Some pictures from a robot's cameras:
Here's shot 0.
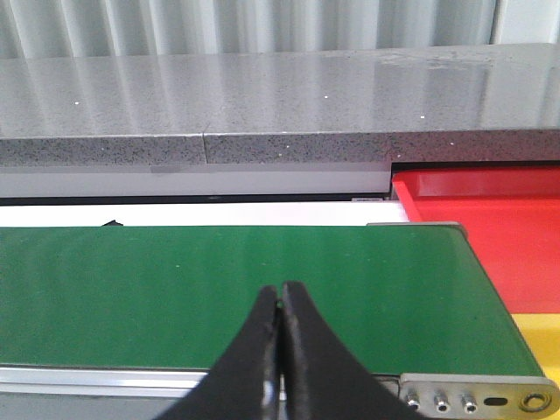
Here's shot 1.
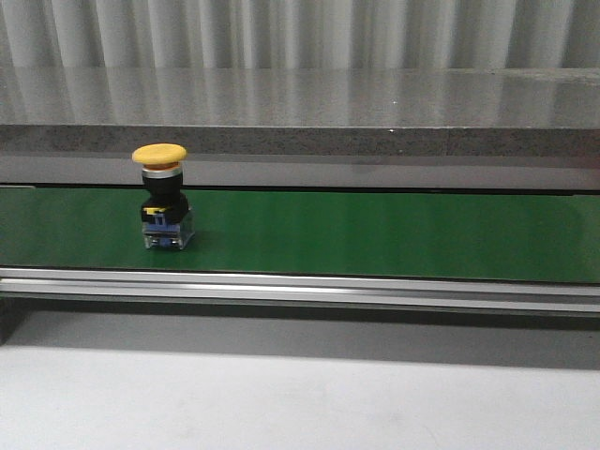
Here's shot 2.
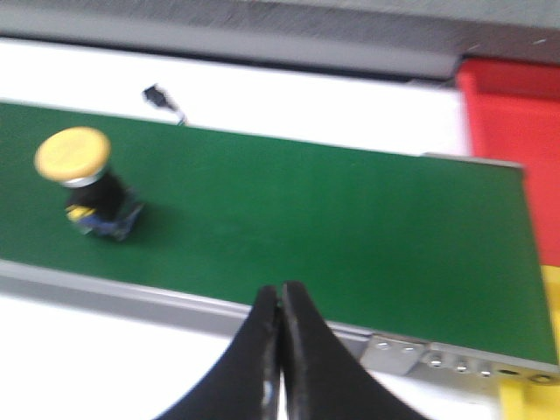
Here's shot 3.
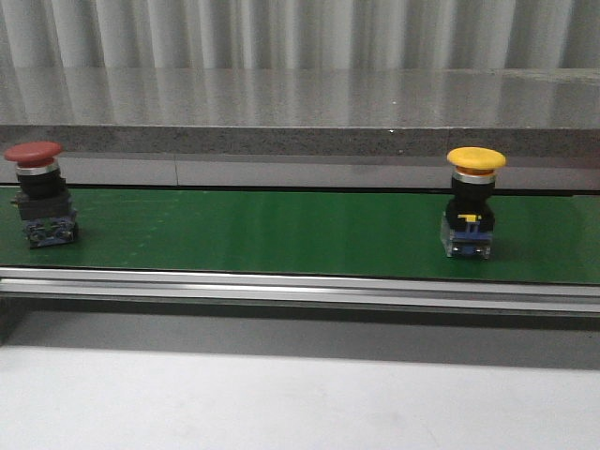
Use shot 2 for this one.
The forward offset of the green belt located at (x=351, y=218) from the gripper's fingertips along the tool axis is 184 mm.
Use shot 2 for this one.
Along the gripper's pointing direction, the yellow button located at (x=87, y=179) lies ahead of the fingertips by 135 mm.
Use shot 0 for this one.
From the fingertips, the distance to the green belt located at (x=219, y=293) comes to 180 mm.
